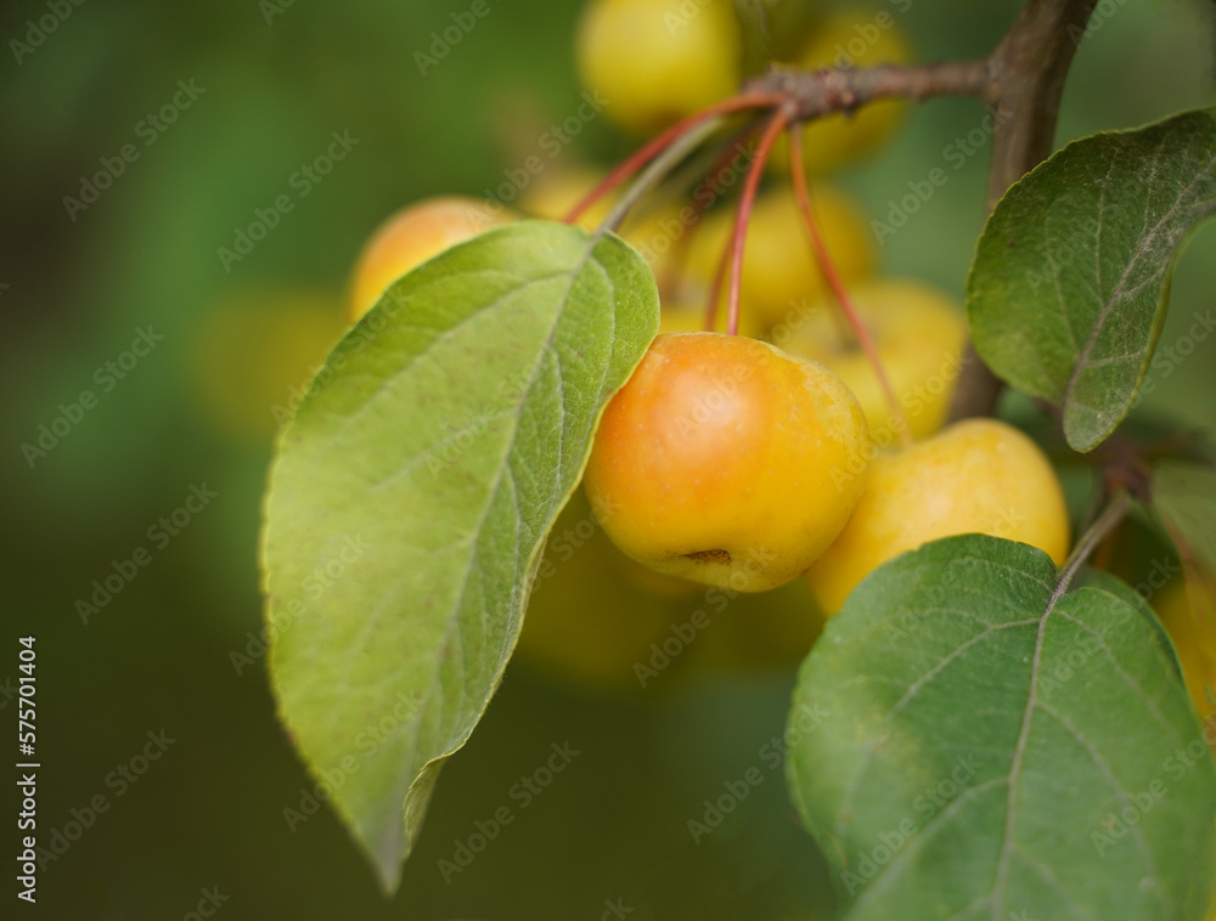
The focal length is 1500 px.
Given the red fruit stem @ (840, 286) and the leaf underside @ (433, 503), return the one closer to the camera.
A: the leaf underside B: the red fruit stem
A
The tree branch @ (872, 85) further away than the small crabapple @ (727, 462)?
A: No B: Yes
B
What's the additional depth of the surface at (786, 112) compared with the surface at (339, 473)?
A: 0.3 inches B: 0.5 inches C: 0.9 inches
C
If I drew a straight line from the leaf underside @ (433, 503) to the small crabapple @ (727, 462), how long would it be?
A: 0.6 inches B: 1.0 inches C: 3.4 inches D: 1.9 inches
B
